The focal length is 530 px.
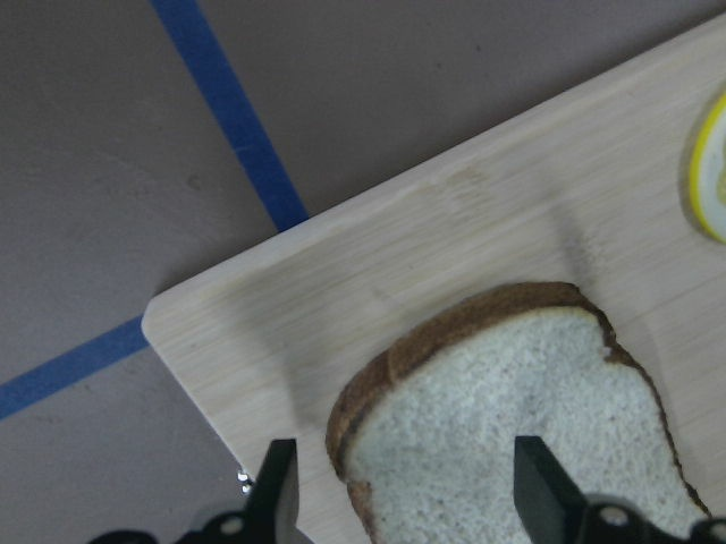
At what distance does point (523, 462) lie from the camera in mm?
145

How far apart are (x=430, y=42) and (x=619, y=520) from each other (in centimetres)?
12.2

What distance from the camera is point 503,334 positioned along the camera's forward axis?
0.147 m

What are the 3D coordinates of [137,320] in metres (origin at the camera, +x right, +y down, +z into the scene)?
(-0.067, 0.014, 0.156)

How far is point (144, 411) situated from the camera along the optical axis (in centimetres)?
16.7

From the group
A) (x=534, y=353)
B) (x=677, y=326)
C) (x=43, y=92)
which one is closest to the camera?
(x=43, y=92)

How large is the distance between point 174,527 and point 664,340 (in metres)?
0.181

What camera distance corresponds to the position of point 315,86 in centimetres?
14.1

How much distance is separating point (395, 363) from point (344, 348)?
0.016 m

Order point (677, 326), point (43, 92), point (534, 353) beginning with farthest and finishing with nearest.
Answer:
1. point (677, 326)
2. point (534, 353)
3. point (43, 92)

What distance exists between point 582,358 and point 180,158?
127mm

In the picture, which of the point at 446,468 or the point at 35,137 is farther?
the point at 446,468

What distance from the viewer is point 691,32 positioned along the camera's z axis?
0.473 ft

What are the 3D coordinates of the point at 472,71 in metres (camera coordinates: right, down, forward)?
(0.030, -0.056, 0.146)

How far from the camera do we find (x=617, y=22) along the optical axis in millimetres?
148

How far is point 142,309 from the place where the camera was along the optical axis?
0.155 meters

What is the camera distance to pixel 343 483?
15.9cm

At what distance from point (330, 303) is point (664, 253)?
10.3 cm

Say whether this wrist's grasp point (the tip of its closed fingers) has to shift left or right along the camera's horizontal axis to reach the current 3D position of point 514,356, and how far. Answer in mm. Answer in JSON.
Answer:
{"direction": "right", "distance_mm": 31}

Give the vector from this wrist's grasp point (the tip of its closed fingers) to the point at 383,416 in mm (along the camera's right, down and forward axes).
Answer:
(-6, -16, -9)

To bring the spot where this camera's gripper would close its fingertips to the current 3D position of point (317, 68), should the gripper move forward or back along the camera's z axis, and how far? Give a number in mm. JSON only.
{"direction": "back", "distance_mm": 21}

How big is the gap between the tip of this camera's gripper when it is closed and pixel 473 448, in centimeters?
2.2

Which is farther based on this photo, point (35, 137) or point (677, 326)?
point (677, 326)

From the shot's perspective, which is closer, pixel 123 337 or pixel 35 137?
pixel 35 137

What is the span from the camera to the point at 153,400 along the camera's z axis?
0.546 feet

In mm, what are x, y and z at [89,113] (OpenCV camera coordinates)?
(-70, -40, 133)

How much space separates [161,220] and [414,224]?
0.229 ft
